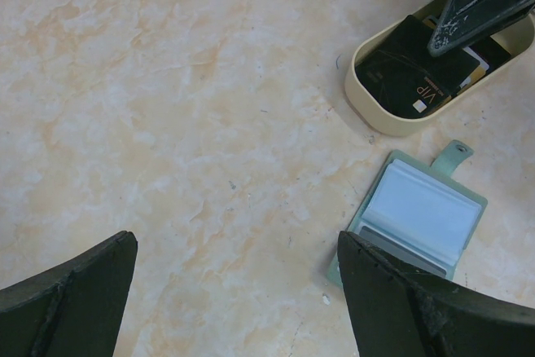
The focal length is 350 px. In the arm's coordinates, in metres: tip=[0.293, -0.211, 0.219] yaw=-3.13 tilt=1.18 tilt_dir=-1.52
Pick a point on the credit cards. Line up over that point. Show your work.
Credit cards: pixel (409, 75)
Going straight down, the gripper lands at: (255, 279)
Gap right in the image ≈ 0.163 m
Gap up in the image ≈ 0.199 m
Image right, in the arm's axes = (cos(yaw), sin(yaw)) = (cos(-3.13), sin(-3.13)) = (-1.000, -0.012)
Image up, in the arm's axes = (-sin(yaw), cos(yaw)) = (0.012, -1.000)
Move = gap right × image right + gap up × image up = 0.163 × (-1.000, -0.012) + 0.199 × (0.012, -1.000) = (-0.161, -0.201) m
New position = tip + move = (0.293, -0.211) + (-0.161, -0.201) = (0.132, -0.412) m
Distance to move = √((-0.161)² + (-0.201)²) = 0.258 m
Lined up before the move (within 0.02 m)? 0.258 ≥ 0.02, so no
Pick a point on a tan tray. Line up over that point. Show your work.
Tan tray: pixel (373, 114)
Going straight down, the gripper lands at: (255, 279)
Gap right in the image ≈ 0.122 m
Gap up in the image ≈ 0.158 m
Image right, in the arm's axes = (cos(yaw), sin(yaw)) = (cos(-3.13), sin(-3.13)) = (-1.000, -0.012)
Image up, in the arm's axes = (-sin(yaw), cos(yaw)) = (0.012, -1.000)
Move = gap right × image right + gap up × image up = 0.122 × (-1.000, -0.012) + 0.158 × (0.012, -1.000) = (-0.120, -0.159) m
New position = tip + move = (0.293, -0.211) + (-0.120, -0.159) = (0.173, -0.370) m
Distance to move = √((-0.120)² + (-0.159)²) = 0.199 m
Lined up before the move (within 0.02 m)? 0.199 ≥ 0.02, so no
